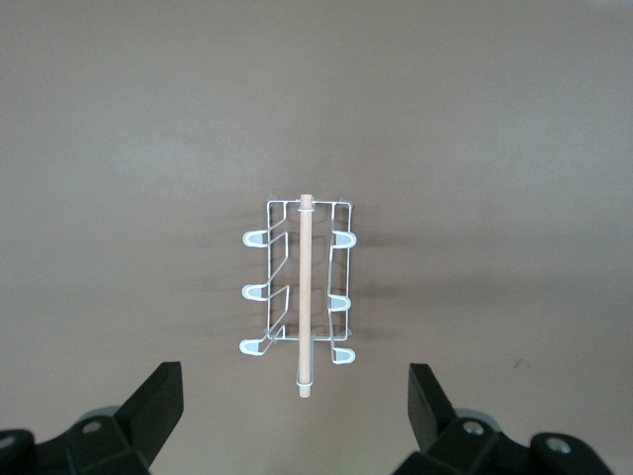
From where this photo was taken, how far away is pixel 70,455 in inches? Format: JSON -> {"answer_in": 4}
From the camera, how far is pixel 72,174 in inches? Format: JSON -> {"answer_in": 24}
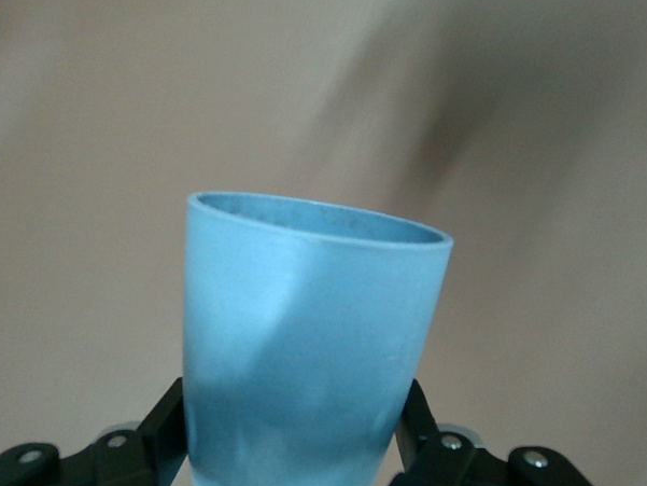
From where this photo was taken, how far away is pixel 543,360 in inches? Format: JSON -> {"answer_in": 17}
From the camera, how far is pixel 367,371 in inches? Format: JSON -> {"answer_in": 4}
